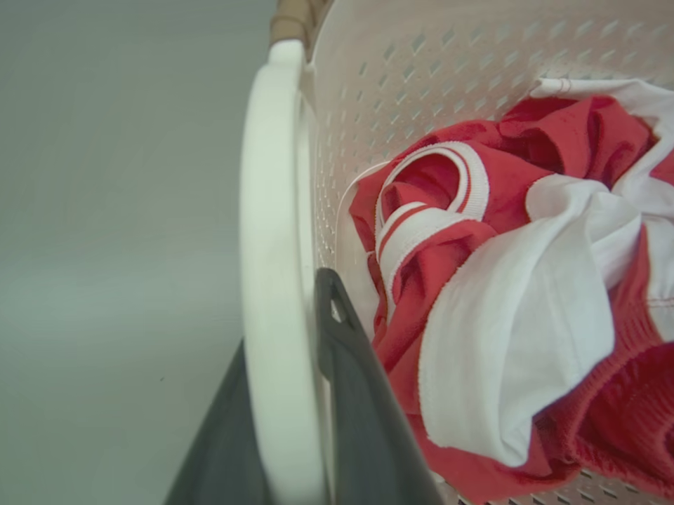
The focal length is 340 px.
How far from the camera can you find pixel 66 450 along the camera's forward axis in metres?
0.32

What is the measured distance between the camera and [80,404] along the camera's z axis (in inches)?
12.77

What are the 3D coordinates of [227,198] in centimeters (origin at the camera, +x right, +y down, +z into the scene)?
(-12.2, -6.0, 37.7)

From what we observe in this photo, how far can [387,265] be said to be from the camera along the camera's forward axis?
0.16m

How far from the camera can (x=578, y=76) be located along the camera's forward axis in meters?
0.20

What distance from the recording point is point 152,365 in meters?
0.34

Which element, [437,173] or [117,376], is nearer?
[437,173]

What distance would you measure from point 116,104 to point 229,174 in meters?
0.15

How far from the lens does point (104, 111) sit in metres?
0.36

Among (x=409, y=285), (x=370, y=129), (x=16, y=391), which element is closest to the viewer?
(x=409, y=285)

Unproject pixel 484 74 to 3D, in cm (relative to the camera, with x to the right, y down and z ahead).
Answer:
(7.7, -9.3, 19.0)

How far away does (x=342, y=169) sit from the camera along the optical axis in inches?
7.44

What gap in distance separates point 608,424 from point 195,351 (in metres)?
0.33

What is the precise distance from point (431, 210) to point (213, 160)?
298 mm

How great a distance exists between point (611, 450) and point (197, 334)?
33.3 centimetres

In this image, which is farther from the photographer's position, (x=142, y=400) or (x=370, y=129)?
(x=142, y=400)

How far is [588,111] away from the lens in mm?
185

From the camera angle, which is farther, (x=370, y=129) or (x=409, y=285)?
(x=370, y=129)

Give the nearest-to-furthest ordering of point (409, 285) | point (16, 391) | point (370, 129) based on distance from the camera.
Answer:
point (409, 285) → point (370, 129) → point (16, 391)

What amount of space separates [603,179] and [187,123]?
37.6 cm

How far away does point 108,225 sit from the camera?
1.154ft

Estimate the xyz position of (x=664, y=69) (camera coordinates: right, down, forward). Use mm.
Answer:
(172, -96, 190)

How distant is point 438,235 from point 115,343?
13.83 inches
